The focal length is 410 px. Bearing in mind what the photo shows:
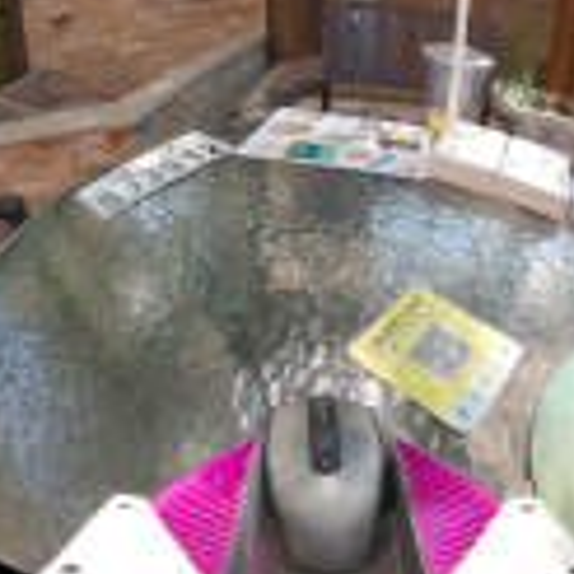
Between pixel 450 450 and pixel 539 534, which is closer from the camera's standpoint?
pixel 539 534

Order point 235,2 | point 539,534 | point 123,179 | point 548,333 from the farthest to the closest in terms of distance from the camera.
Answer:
point 235,2
point 123,179
point 548,333
point 539,534

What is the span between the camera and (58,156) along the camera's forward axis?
5.330ft

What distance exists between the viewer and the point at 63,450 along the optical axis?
203mm

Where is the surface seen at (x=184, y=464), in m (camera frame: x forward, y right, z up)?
(0.199, -0.056, -0.094)

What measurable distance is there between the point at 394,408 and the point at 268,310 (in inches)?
4.20

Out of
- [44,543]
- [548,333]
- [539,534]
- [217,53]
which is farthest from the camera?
[217,53]

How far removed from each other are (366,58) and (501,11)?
7.989ft

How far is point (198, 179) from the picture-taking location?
0.41 meters

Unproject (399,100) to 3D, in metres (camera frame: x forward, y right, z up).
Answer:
(2.074, 0.612, 1.059)

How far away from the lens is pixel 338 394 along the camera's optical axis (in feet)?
0.74

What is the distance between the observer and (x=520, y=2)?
2.18m

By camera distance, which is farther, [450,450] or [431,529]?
[450,450]

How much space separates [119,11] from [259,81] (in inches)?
62.29

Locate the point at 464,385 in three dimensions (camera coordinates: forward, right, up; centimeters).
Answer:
(22.2, 10.5, -5.9)

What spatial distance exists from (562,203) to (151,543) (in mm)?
417

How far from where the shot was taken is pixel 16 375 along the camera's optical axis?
0.24 meters

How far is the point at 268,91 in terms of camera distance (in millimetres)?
2154

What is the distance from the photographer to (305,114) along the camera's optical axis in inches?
20.76

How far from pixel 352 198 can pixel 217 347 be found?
19.7cm

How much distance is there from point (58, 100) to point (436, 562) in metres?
4.58

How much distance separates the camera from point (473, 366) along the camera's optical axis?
232 millimetres

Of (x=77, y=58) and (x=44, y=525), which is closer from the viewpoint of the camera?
(x=44, y=525)
